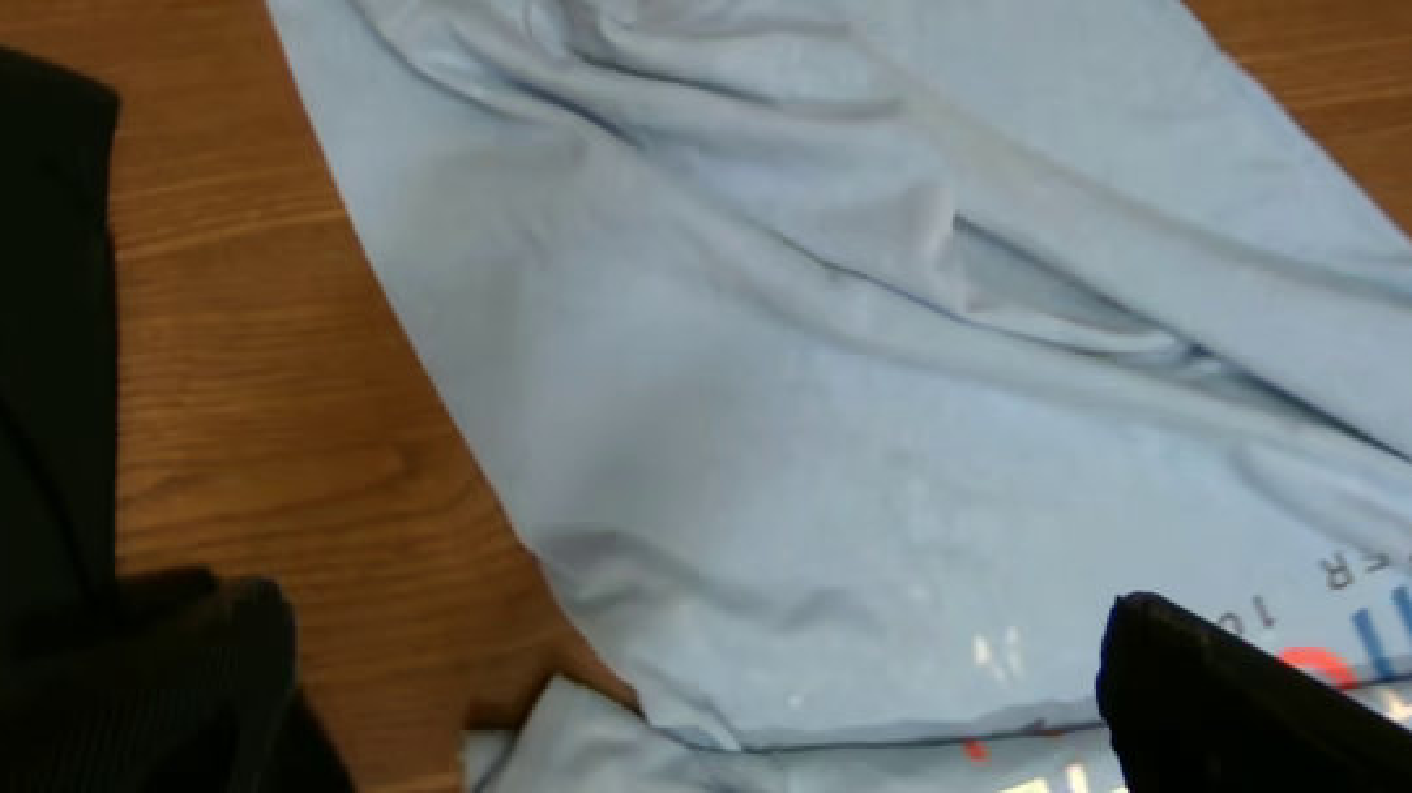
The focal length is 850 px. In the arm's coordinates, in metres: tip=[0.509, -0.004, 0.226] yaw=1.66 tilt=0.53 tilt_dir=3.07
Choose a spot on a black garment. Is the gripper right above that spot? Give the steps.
Black garment: pixel (11, 640)
Going straight down, the gripper lands at: (641, 450)
Error right in the image ~ -0.218 m
Error up in the image ~ -0.066 m
Image right, in the arm's axes = (cos(yaw), sin(yaw)) = (cos(1.66), sin(1.66)) = (-0.089, 0.996)
Image up, in the arm's axes = (-sin(yaw), cos(yaw)) = (-0.996, -0.089)
Move = error right * image right + error up * image up = -0.218 * (-0.089, 0.996) + (-0.066) * (-0.996, -0.089) = (0.085, -0.211) m
Goal = tip + move = (0.509, -0.004) + (0.085, -0.211) = (0.594, -0.215) m
Length of the move = sqrt(0.085**2 + (-0.211)**2) = 0.227 m
Lined up (within 0.02 m)? 0.227 >= 0.02, so no
